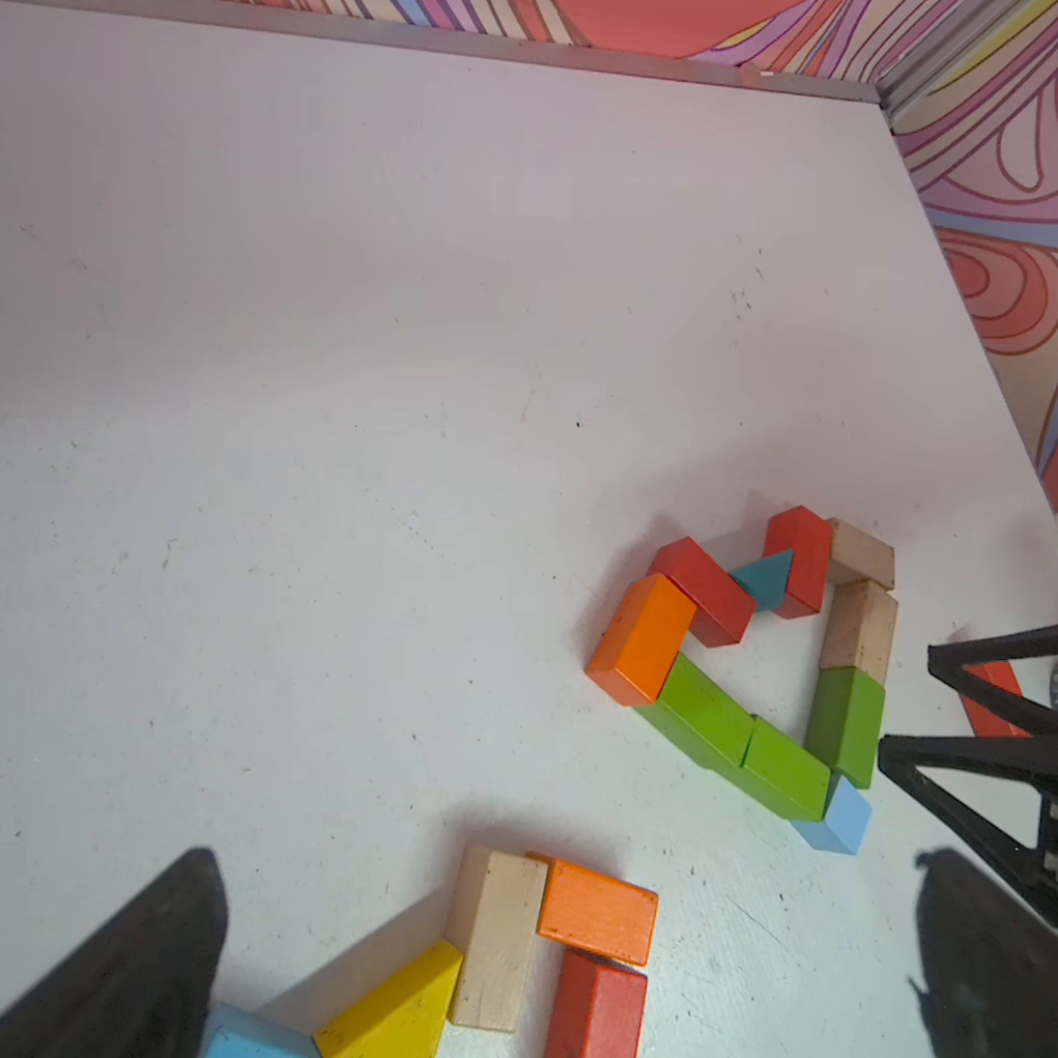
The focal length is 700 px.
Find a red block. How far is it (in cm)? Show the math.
Location: (601, 990)
Opposite edges: (548, 1035), (635, 1051)
Span in the image = √((635 − 548)² + (1051 − 1035)²) = 88 px
Real span ≈ 3.8 cm
Depth = focal length × real span ÷ span in the image = 700 × 3.8 ÷ 88 = 30.2 cm
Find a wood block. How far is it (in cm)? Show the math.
Location: (497, 895)
Opposite edges: (446, 930), (533, 949)
Span in the image = √((533 − 446)² + (949 − 930)²) = 89 px
Real span ≈ 3.8 cm
Depth = focal length × real span ÷ span in the image = 700 × 3.8 ÷ 89 = 29.9 cm
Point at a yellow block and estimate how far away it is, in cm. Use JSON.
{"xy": [387, 1033], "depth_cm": 26.2}
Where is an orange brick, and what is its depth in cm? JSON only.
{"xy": [601, 912], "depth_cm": 31.4}
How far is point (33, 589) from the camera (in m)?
0.27
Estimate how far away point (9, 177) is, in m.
0.31
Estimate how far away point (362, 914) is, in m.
0.29
